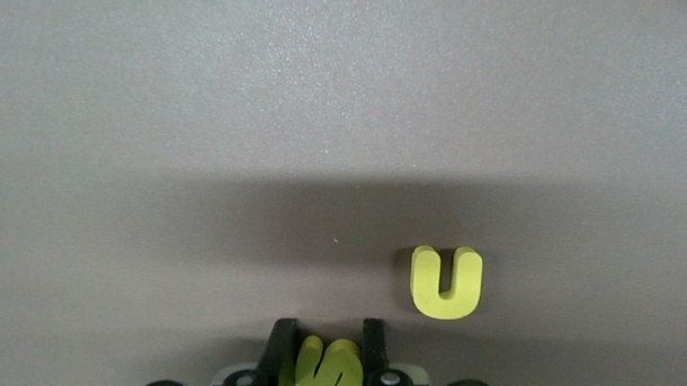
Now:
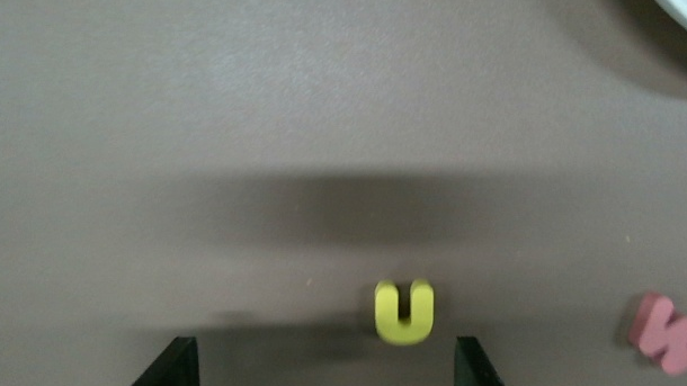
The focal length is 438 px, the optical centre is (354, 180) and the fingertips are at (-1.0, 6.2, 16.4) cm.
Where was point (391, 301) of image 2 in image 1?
[431, 269]
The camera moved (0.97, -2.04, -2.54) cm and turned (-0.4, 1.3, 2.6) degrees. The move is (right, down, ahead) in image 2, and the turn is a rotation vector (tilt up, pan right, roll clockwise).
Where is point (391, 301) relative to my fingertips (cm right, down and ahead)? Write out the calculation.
Same point in image 1: (431, 269)
Lens distortion: small
With the camera's turn undone = (431, 269) rotated by (0.4, -1.3, -2.6) degrees = (425, 262)
Disparity in y = 262 - 301 = -39 px
Pixels from centre = 262 - 180 = 82 px
Depth = (focal length * move down - pixels from centre * move ahead) / disparity = (438 * (-2.04) - 82 * (-2.54)) / (-39) = (-893.52 - (-208.28)) / (-39) = -685.24 / (-39) = 17.6 cm
Right of the camera = (x - centre x) * depth / focal length = (391 - 354) * 17.6 / 438 = 1.5 cm
Down from the camera = (y - centre y) * depth / focal length = (301 - 180) * 17.6 / 438 = 4.9 cm
From the fingertips = (right, down, depth) - fingertips = (1.5, 4.9, 17.6) - (-1.0, 6.2, 16.4) = (2.5, -1.3, 1.2) cm
If I closed now, would that point be between the fingertips? maybe
